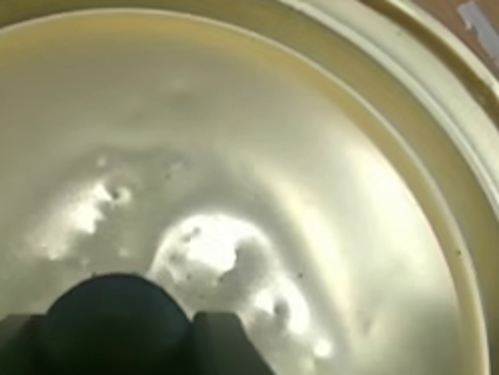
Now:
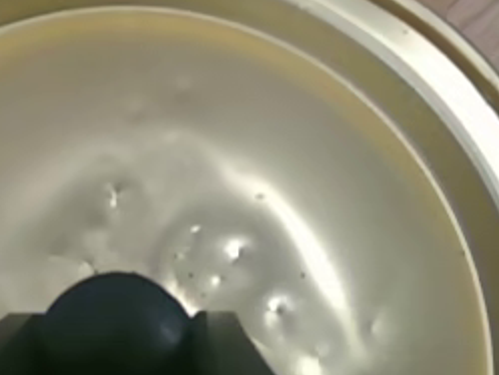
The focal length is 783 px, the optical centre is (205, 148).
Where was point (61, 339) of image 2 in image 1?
on the gripper
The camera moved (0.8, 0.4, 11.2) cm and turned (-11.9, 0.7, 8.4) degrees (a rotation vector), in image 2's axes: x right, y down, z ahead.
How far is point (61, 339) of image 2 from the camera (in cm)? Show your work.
Match in image 1: it moves with the camera, so can't triangulate
Estimated depth: about 11.5 cm
